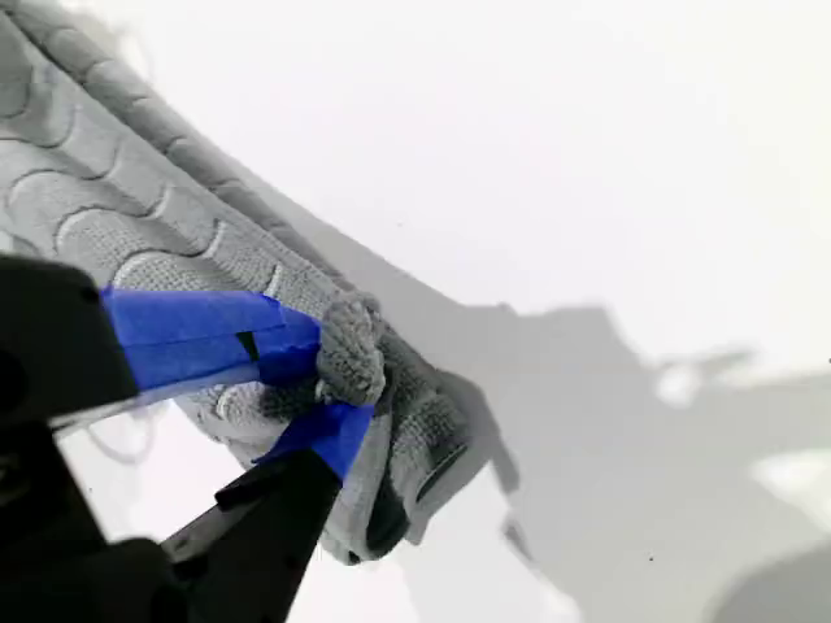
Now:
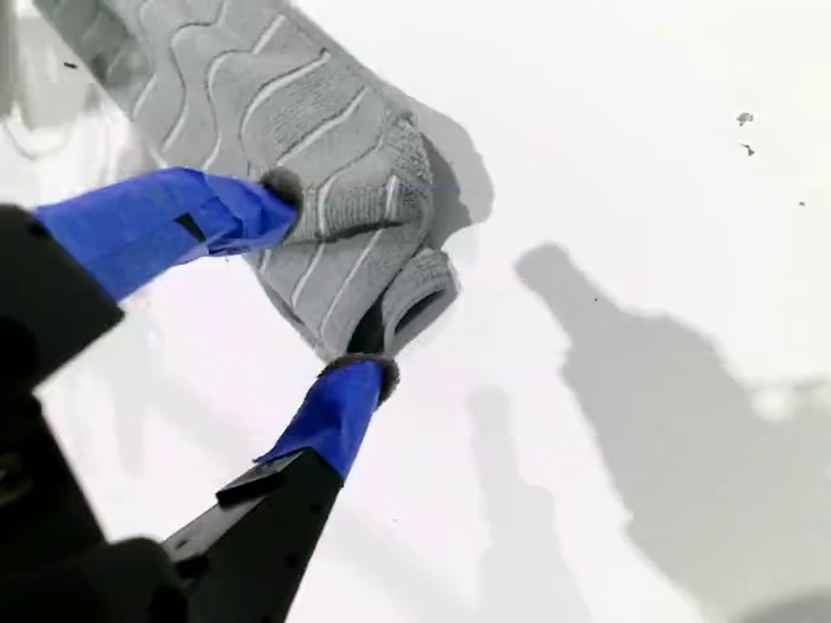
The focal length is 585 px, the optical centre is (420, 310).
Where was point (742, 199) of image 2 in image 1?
out of view
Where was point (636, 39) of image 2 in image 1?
[689, 218]
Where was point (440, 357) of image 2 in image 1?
[461, 566]
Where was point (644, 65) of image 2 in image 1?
[702, 250]
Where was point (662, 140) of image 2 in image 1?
[733, 341]
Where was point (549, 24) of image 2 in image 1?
[572, 193]
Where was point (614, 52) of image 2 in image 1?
[660, 232]
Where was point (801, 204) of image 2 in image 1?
out of view
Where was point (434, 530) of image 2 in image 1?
out of view
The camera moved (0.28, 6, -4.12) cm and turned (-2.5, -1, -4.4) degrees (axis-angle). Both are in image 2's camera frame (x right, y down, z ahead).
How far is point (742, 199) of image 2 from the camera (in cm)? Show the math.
In image 1: out of view, so can't triangulate
Depth ≈ 17.5 cm
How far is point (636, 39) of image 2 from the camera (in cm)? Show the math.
In image 1: (689, 218)
Lens distortion: small
Without the rotation = (689, 218) rotated by (2.5, 1, 4.4) degrees = (711, 212)
Shift in y = 212 - 39 = 173 px
Pixels from centre = 212 - 310 = -98 px
Depth = (focal length × move down - pixels from centre × move ahead) / shift = (585 × 6 - (-98) × (-4.12)) / 173 = (3510 - 403.76) / 173 = 3106.24 / 173 = 18.0 cm
